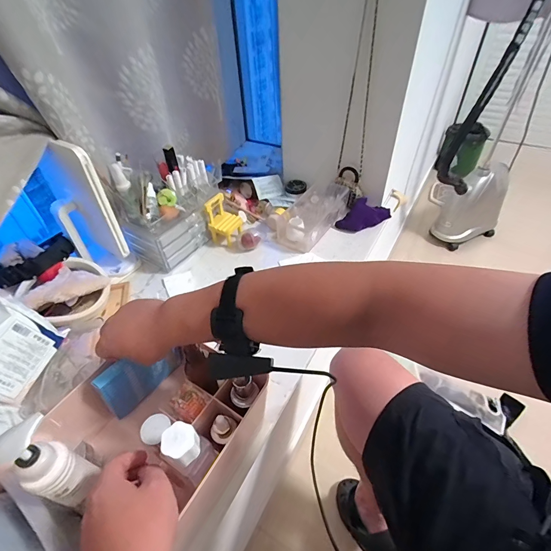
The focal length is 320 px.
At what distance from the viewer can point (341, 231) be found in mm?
853

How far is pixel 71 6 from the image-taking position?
0.583 m

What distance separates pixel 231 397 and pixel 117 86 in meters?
0.678

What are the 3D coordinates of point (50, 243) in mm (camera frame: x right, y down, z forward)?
(-514, -74, 736)

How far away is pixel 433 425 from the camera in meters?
0.450

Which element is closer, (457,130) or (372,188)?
(372,188)

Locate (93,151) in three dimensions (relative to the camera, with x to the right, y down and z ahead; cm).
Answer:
(-36.8, -25.0, 65.0)

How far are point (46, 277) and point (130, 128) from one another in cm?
38.0

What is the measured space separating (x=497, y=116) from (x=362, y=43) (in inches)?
82.59

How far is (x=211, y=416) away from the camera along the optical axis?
42.8 cm

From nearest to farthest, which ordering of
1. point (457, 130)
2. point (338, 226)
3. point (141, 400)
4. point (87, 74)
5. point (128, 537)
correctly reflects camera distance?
point (128, 537) < point (141, 400) < point (87, 74) < point (338, 226) < point (457, 130)

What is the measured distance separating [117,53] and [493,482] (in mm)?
957

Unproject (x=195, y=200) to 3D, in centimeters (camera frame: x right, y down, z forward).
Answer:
(-19.4, -18.2, 77.7)

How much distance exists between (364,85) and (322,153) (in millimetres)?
201

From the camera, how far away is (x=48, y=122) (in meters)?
0.585

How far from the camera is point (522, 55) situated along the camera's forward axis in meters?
1.697

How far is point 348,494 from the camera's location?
82.8 centimetres

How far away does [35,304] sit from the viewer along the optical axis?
1.925ft

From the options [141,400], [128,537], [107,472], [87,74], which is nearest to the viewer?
[128,537]

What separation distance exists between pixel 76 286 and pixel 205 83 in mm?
647

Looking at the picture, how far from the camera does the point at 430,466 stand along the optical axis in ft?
1.417

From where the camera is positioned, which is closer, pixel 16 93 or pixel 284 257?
pixel 16 93

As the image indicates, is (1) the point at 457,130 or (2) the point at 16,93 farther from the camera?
(1) the point at 457,130
